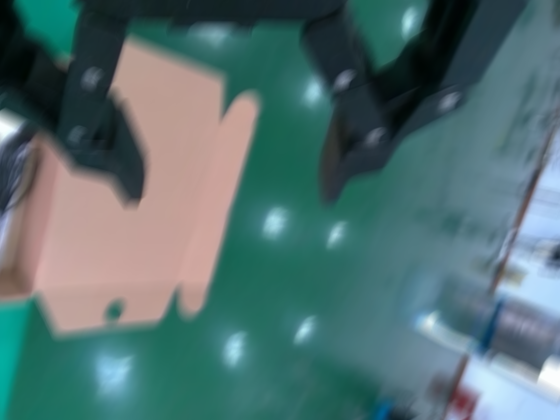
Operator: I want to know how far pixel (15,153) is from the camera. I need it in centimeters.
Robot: 34.1
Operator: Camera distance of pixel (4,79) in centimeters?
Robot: 9.0
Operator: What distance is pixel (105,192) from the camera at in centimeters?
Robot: 40.3
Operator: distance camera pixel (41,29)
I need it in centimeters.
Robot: 33.5
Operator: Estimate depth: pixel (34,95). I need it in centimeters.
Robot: 10.0
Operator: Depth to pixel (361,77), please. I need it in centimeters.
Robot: 9.1
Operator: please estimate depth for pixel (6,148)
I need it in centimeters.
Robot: 33.5
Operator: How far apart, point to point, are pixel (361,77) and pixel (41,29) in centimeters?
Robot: 37.0
